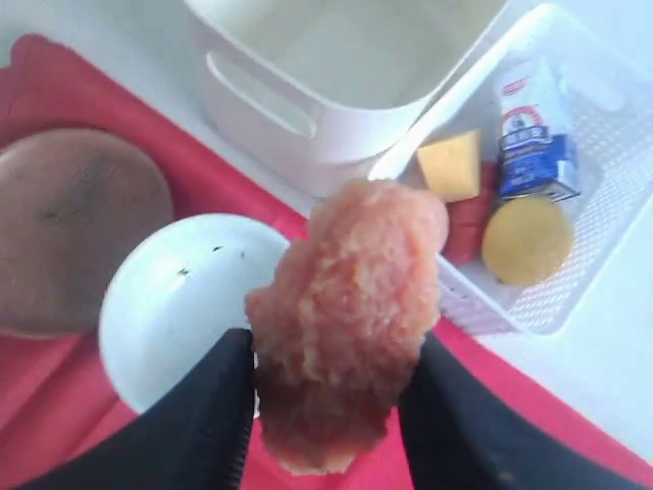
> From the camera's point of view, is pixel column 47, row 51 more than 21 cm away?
Yes.
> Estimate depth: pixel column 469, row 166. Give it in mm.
Roughly 360 mm.
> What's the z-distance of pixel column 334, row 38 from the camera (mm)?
Roughly 450 mm.
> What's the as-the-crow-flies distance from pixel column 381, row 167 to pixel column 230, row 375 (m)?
Roughly 0.244 m.
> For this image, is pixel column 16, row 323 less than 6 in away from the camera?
No.
